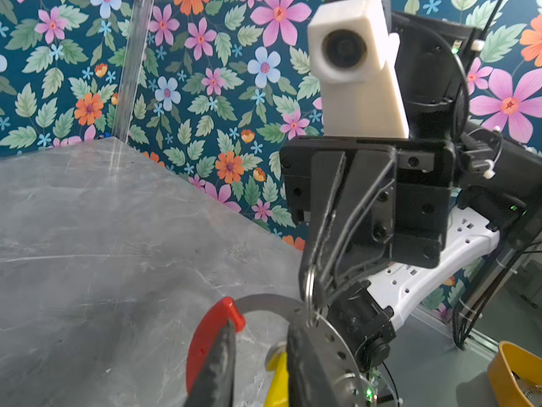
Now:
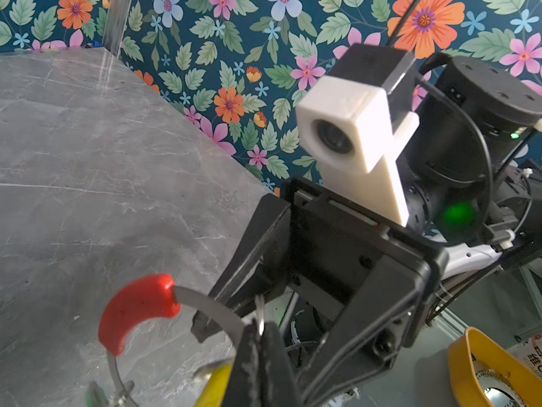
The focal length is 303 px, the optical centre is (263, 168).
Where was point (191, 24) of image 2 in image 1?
[188, 104]
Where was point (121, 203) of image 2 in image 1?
[140, 263]
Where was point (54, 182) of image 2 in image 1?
[79, 252]
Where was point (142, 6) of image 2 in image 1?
[145, 97]
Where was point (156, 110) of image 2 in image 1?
[164, 181]
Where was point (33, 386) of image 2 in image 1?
out of view
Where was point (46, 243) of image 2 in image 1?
[75, 305]
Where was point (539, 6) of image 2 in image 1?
hidden
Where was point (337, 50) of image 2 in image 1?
[316, 102]
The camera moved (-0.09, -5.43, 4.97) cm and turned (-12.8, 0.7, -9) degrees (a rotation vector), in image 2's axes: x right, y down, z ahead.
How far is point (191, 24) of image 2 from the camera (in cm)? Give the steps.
Match in image 1: (188, 104)
Lens distortion: small, but non-square pixels can throw off triangulation
Estimated depth ≈ 72.6 cm
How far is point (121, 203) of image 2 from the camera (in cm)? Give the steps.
Match in image 1: (140, 263)
Lens distortion: small, but non-square pixels can throw off triangulation
Estimated depth ≈ 49.9 cm
